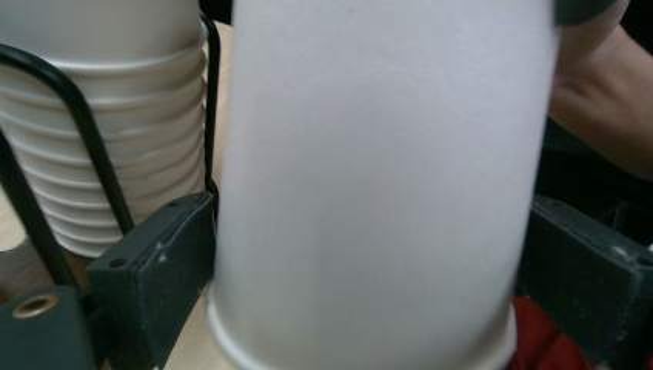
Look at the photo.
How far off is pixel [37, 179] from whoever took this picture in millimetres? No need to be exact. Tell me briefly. The camera is 149mm from pixel [37, 179].
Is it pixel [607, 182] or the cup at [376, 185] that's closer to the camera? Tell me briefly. It's the cup at [376, 185].
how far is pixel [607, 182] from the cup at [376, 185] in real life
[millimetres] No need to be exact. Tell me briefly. About 381mm.
